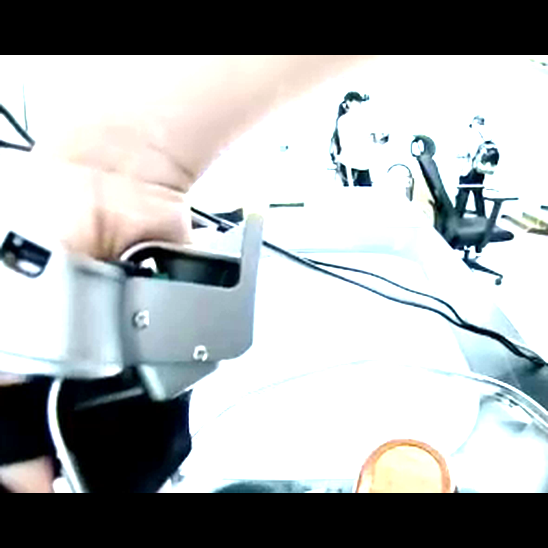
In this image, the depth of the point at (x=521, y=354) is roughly 191 millimeters.
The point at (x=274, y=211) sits 5071 millimeters from the camera.
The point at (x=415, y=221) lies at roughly 1594 millimeters from the camera.
